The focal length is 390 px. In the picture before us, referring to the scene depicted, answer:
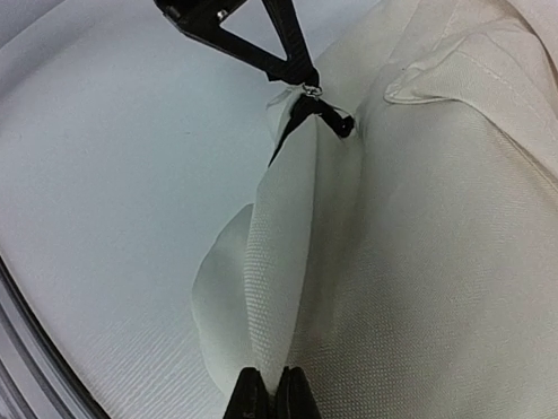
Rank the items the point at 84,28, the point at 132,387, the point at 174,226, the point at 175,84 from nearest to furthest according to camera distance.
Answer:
the point at 132,387
the point at 174,226
the point at 175,84
the point at 84,28

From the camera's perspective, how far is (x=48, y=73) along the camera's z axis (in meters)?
0.397

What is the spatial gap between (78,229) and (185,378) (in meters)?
0.159

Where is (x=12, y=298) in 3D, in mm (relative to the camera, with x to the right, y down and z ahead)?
(-233, 82, 282)

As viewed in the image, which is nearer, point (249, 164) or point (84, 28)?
point (249, 164)

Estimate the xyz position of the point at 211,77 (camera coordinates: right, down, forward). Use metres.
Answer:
(-0.069, -0.134, 0.378)

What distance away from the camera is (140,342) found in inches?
10.83

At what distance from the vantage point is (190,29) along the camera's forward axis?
0.184m

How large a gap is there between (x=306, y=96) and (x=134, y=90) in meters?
0.228

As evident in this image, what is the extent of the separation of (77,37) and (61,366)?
392 millimetres

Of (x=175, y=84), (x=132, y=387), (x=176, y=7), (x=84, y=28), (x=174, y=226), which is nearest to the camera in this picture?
(x=176, y=7)

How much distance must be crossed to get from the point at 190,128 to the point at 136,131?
0.181 feet

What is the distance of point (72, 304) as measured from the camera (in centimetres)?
28.7

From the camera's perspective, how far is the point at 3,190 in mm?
332

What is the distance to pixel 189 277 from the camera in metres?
0.296

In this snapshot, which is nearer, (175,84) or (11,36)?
(175,84)

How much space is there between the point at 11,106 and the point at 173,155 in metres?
0.239

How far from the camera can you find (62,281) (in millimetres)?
295

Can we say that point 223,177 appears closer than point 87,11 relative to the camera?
Yes

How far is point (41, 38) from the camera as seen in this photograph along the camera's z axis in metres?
0.428

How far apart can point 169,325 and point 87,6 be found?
1.479 ft

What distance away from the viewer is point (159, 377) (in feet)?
0.866

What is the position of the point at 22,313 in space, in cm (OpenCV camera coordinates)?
(-21.9, 9.2, 27.6)
